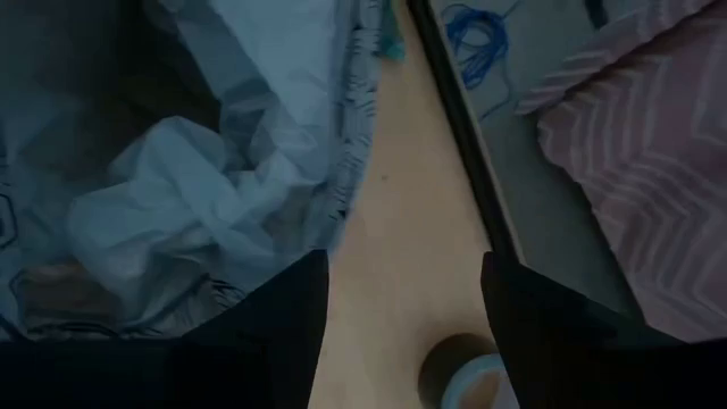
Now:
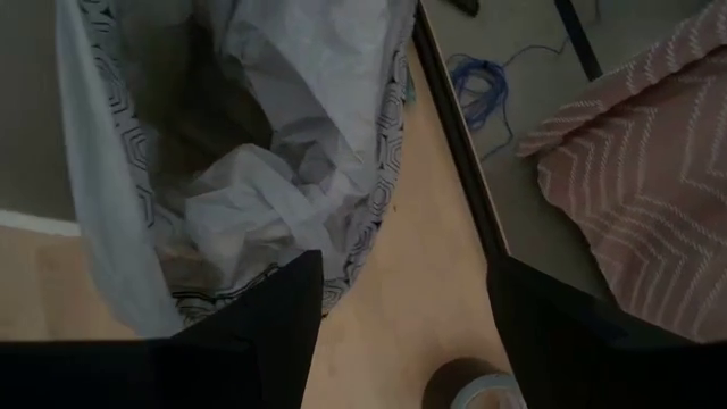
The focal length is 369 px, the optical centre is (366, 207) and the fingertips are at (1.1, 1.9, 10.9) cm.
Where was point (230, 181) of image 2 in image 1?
[136, 171]
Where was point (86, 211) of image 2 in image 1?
out of view
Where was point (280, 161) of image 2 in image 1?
[215, 139]
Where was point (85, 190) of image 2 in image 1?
out of view
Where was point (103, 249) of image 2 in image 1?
out of view
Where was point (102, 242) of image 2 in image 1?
out of view
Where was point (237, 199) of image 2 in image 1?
[143, 196]
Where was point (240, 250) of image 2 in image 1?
[143, 268]
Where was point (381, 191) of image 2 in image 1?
[347, 171]
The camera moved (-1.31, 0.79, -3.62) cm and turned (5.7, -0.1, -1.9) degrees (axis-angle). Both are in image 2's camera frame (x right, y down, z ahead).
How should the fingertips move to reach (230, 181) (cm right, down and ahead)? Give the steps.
Same point in image 1: (136, 171)
Lens distortion: small
With the camera's turn undone = (136, 171) rotated by (-5.7, 0.1, 1.9) degrees = (139, 200)
Shift in x = 139 − 230 = -91 px
Pixels from centre = 139 − 366 = -227 px
Depth = (focal length × move right − pixels from centre × move ahead) / shift = (369 × (-1.31) − (-227) × (-3.62)) / (-91) = (-483.39 − 821.74) / (-91) = -1305.13 / (-91) = 14.3 cm
Right of the camera = (x − centre x) × depth / focal length = (230 − 366) × 14.3 / 369 = -5.3 cm
Down from the camera = (y − centre y) × depth / focal length = (181 − 207) × 14.3 / 369 = -1.0 cm
From the fingertips = (right, down, depth) − fingertips = (-5.3, -1.0, 14.3) − (1.1, 1.9, 10.9) = (-6.4, -2.9, 3.4) cm
Is that point where the fingertips would close? no
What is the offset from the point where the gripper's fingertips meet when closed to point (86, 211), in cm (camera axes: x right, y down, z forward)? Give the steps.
Same point in image 1: out of view, so can't triangulate
Depth by eye ≈ 10.6 cm
Right of the camera ≈ -8.2 cm
Down from the camera ≈ 0.1 cm
From the fingertips = (right, down, depth) − fingertips = (-8.2, 0.1, 10.6) − (1.1, 1.9, 10.9) = (-9.3, -1.8, -0.3) cm
Is that point where the fingertips would close? no
